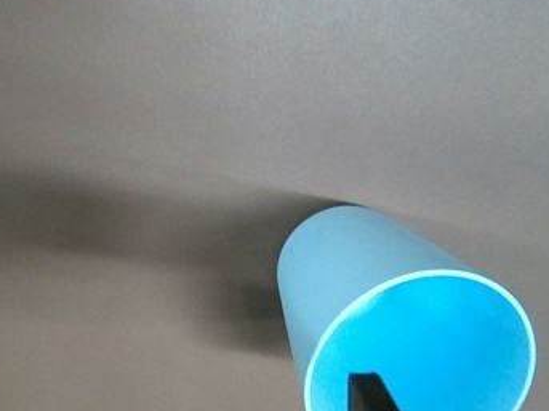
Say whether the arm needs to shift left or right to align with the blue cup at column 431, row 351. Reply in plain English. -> Right, no doubt.
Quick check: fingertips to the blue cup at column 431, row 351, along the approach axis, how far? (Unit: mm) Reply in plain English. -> 63 millimeters from the fingertips.
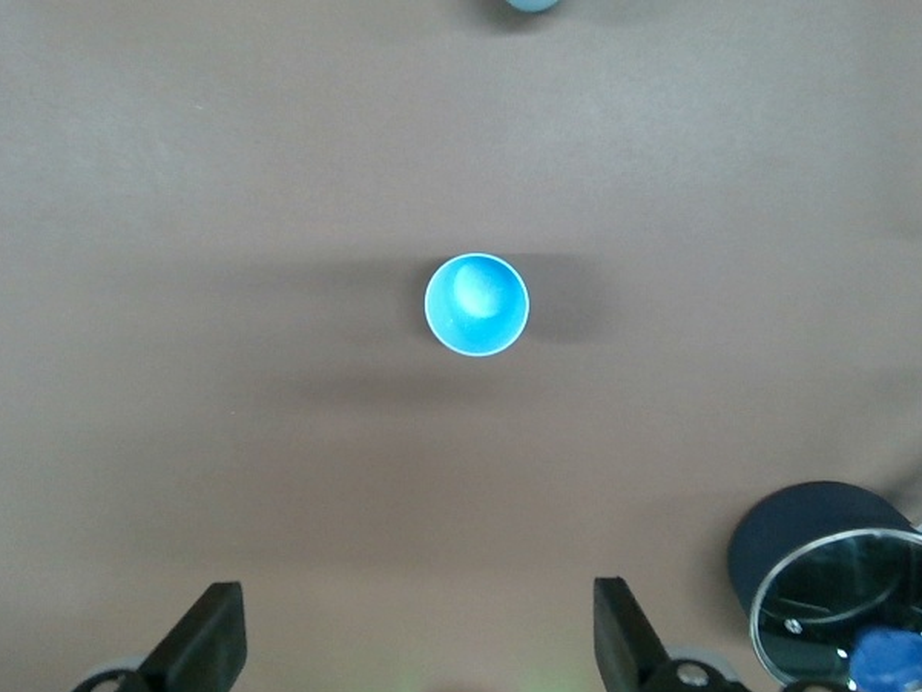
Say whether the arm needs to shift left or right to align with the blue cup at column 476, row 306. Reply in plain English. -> Right, no doubt.
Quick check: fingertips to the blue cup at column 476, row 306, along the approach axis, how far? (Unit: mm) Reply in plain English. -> 344 millimeters from the fingertips.
